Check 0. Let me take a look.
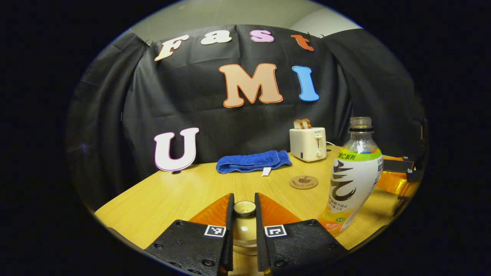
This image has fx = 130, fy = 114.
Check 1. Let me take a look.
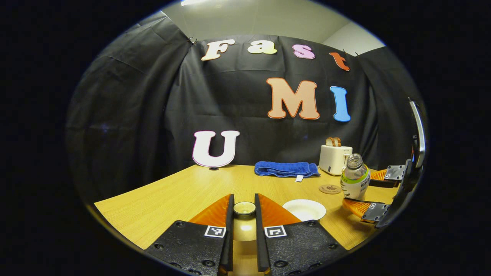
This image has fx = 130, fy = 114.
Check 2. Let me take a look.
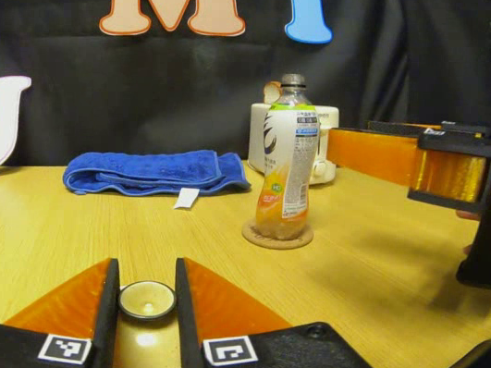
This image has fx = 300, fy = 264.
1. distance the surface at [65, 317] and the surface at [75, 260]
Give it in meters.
Straight line: 0.190 meters.
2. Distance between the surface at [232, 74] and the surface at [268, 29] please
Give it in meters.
The distance is about 0.183 meters.
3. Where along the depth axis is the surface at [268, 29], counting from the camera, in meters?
0.686 meters or so.
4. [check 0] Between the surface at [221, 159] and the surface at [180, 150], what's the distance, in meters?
Somewhere around 0.311 meters.
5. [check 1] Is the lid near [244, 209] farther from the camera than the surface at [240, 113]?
no
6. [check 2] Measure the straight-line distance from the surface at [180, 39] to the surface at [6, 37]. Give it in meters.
Somewhere around 0.442 meters.
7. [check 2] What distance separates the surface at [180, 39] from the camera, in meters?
0.604 meters or so.
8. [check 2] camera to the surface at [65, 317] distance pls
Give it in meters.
Close to 0.088 meters.
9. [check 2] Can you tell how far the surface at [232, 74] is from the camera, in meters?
The surface at [232, 74] sits about 0.685 meters away.
